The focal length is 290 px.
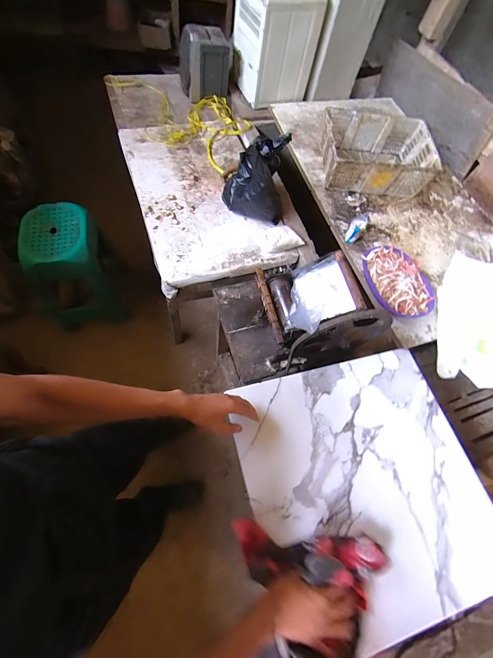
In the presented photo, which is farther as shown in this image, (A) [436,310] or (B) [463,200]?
(B) [463,200]

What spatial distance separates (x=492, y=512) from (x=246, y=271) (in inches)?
37.56

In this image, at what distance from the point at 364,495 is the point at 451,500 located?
0.623 feet

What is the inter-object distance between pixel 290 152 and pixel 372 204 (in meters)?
0.46

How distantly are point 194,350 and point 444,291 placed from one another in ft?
3.77

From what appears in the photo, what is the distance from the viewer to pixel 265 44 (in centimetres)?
132.3

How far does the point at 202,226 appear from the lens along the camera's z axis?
3.841 feet

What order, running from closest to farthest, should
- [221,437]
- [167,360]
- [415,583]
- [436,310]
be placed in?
1. [415,583]
2. [436,310]
3. [221,437]
4. [167,360]

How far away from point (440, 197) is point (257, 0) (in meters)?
1.17

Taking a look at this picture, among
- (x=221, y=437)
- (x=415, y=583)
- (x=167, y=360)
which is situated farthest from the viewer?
(x=167, y=360)

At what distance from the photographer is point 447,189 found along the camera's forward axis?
4.728 ft

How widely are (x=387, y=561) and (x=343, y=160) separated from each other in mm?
1297

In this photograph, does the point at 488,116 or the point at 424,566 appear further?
the point at 488,116

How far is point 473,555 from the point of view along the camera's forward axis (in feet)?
1.90

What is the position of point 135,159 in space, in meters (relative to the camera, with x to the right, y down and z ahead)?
(-0.479, -0.730, 1.256)

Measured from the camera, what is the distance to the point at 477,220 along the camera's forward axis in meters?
1.36

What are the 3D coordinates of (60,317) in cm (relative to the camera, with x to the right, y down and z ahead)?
(-92.6, -5.6, 145.8)

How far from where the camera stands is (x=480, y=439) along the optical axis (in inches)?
43.74

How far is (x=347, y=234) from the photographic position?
3.871 ft

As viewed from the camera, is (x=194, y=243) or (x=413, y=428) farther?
(x=194, y=243)

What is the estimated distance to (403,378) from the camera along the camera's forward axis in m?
0.73

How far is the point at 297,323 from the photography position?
0.68 meters

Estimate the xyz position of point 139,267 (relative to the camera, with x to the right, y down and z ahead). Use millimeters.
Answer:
(-603, -347, 1643)
